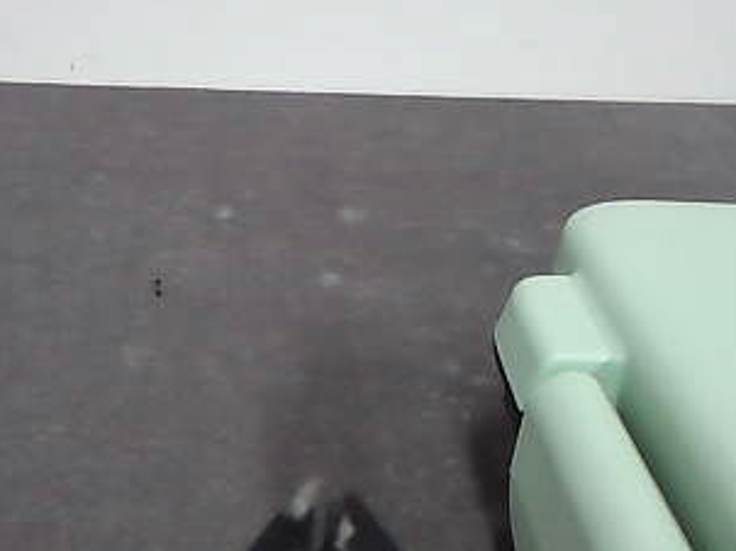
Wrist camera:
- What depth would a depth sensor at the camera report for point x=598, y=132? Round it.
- 69 cm.
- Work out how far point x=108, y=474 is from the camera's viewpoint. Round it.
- 36 cm.
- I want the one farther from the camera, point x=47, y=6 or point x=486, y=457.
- Point x=47, y=6.
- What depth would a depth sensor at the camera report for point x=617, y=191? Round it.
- 61 cm.
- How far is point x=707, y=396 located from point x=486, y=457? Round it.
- 13 cm.
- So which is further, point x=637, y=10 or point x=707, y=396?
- Point x=637, y=10.
